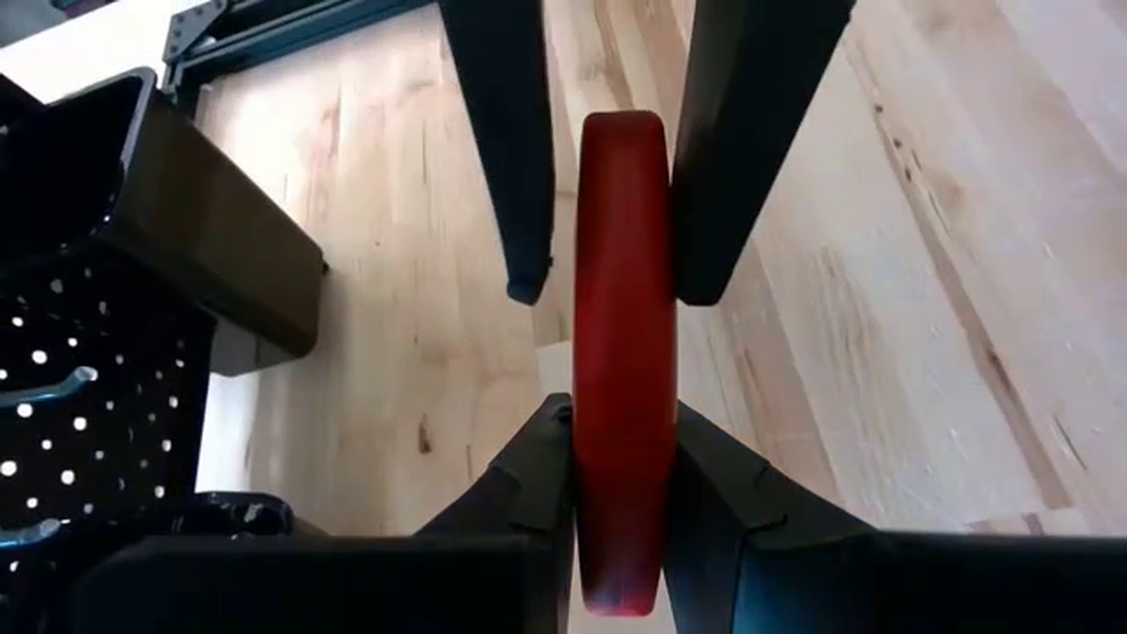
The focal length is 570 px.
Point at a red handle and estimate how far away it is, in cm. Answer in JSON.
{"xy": [624, 423], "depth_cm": 7.8}
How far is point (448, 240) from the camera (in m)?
0.368
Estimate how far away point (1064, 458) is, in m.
0.240
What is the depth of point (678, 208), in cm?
7.3
